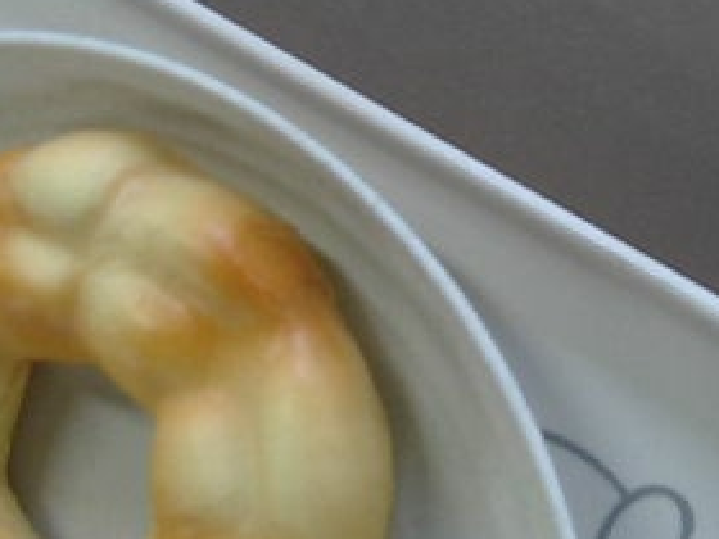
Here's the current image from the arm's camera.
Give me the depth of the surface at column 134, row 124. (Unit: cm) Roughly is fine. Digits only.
20
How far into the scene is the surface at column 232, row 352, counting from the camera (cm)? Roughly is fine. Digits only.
18
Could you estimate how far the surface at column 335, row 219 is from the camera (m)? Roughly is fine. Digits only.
0.18
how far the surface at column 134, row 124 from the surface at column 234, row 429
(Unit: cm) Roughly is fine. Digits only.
5
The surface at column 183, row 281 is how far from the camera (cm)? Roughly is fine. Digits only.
18
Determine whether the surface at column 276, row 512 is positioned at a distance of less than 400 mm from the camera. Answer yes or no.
yes
